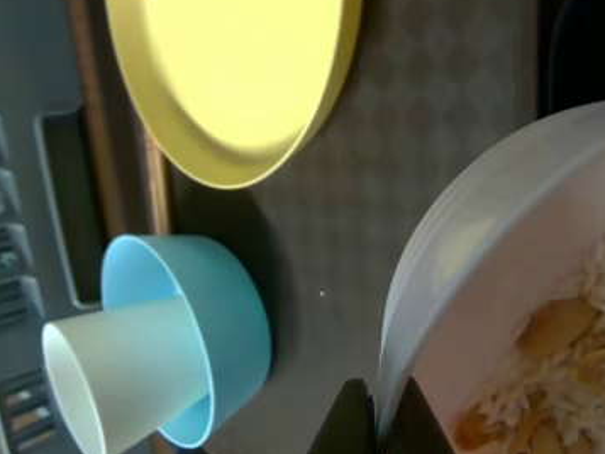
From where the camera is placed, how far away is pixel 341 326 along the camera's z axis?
26.0cm

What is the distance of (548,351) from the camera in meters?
0.130

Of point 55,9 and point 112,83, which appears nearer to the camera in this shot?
point 112,83

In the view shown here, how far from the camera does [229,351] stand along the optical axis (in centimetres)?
27.7

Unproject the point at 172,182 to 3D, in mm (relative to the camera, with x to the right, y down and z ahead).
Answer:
(-80, -28, 353)

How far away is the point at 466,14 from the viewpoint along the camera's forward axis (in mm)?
175

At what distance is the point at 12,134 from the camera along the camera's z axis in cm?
40.9

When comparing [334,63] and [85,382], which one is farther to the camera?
[85,382]

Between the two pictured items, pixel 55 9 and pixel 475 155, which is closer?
pixel 475 155

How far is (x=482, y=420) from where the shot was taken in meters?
0.130

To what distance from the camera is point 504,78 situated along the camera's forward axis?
169 mm

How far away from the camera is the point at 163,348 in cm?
30.0

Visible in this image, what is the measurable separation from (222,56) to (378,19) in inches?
3.96

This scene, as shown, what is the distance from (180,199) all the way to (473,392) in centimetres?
25.6

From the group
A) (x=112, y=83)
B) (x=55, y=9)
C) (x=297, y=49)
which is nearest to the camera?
(x=297, y=49)

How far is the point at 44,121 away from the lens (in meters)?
0.421

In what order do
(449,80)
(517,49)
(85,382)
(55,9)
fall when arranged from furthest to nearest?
(55,9)
(85,382)
(449,80)
(517,49)

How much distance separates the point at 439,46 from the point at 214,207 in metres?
0.174

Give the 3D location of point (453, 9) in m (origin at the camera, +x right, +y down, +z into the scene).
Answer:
(0.050, -0.073, 0.178)

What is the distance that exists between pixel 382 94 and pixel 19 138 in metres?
0.305

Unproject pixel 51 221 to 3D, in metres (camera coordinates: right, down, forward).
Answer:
(-0.183, -0.004, 0.430)

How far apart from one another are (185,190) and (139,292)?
6.9 cm

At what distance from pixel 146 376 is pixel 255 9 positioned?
187 millimetres
